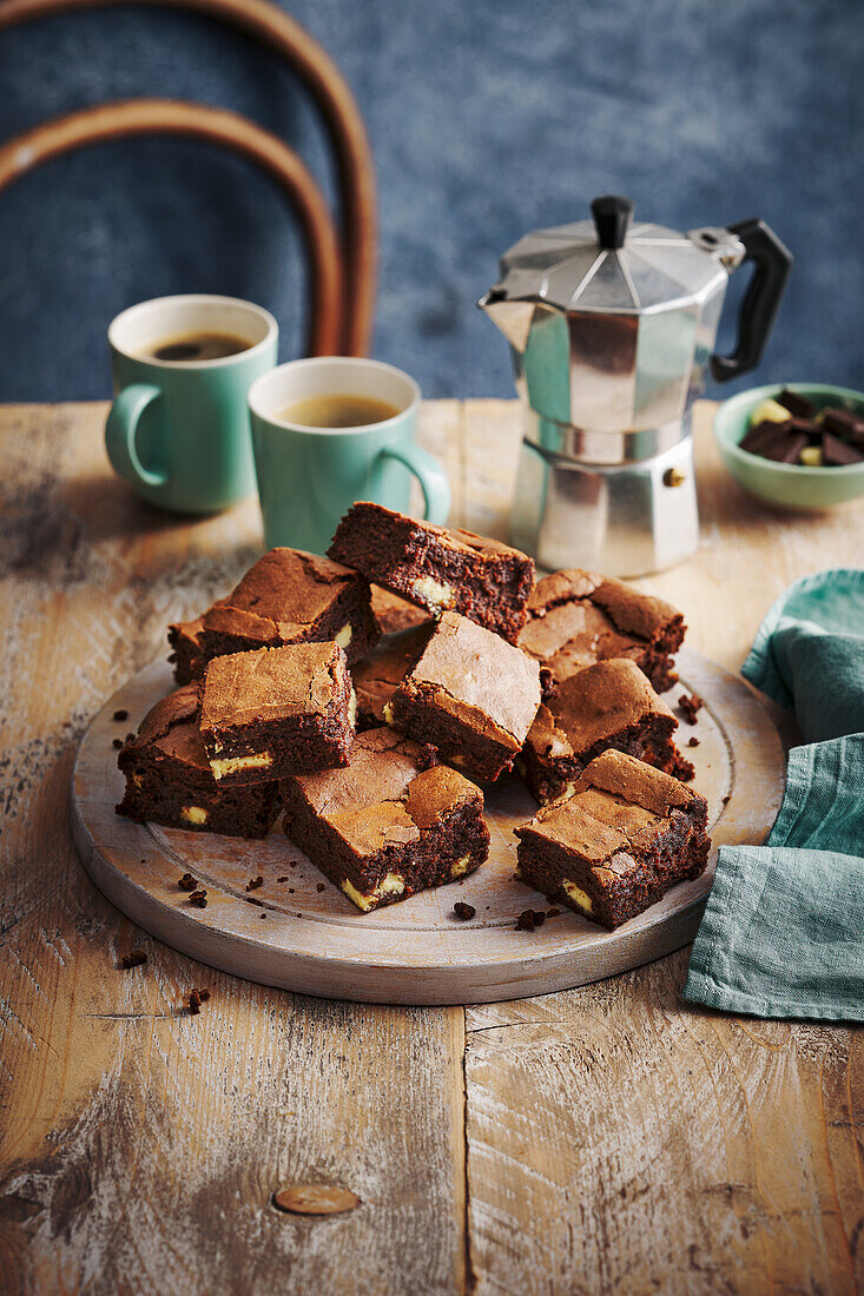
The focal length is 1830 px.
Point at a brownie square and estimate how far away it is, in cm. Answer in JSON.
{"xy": [388, 819], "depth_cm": 73.4}
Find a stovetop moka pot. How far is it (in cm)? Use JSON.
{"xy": [620, 377], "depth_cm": 86.8}
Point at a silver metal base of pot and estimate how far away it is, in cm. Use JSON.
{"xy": [606, 513], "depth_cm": 92.1}
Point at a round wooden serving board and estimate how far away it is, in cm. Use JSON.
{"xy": [426, 919], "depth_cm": 73.0}
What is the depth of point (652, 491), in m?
0.920
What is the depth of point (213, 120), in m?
1.256
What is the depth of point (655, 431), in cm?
90.1
